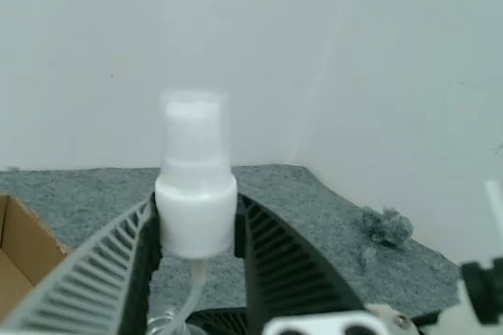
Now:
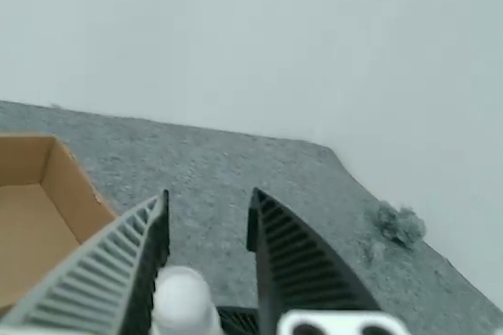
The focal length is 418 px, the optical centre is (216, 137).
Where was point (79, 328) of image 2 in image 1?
on the gripper
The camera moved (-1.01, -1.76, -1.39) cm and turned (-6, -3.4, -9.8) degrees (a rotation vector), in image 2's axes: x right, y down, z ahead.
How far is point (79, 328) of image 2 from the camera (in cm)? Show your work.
Same point in image 1: it moves with the camera, so can't triangulate
Estimated depth ≈ 8.0 cm
